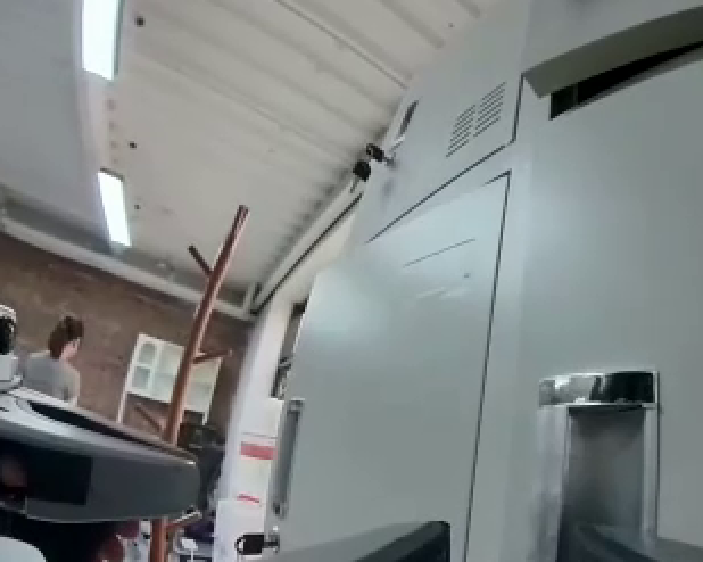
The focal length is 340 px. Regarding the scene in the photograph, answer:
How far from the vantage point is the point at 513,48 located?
306 millimetres

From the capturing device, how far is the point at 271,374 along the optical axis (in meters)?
3.920

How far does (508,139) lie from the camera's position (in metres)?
0.226

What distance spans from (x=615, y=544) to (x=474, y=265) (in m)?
0.161

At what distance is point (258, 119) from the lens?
236.1cm

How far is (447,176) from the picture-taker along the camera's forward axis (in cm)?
28.9

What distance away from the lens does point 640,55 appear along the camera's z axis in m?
0.130

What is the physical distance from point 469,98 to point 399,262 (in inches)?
7.79

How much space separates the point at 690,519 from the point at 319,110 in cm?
242.2

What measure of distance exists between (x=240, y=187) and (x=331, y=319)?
2.957 meters

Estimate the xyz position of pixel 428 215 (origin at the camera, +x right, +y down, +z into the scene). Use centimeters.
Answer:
(5.8, -5.3, 27.2)

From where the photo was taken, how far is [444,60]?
1.673ft

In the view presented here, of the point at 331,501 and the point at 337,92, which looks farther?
the point at 337,92

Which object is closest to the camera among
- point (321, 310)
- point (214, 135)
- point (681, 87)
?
point (681, 87)

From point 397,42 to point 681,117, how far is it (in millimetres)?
1934

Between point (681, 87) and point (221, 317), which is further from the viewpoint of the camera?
point (221, 317)

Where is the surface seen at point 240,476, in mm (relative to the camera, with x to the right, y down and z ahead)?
(-548, 817, 1453)

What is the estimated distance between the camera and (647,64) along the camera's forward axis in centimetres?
13.6

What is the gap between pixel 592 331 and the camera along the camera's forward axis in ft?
0.332

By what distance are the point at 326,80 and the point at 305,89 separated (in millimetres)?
147

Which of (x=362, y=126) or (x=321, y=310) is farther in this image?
(x=362, y=126)

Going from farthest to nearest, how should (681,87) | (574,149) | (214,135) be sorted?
(214,135) → (574,149) → (681,87)

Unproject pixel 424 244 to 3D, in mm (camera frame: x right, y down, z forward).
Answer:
(52, -28, 255)
